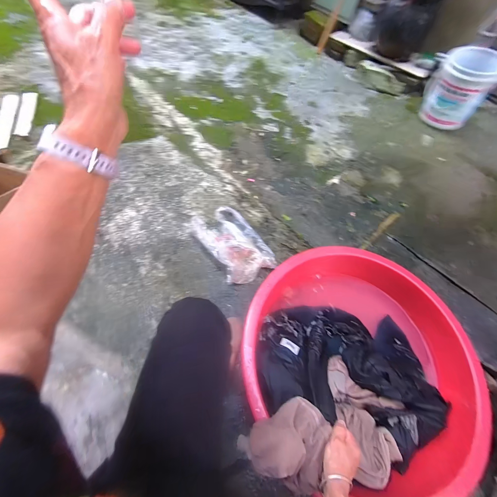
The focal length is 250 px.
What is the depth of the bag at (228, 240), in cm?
101.0
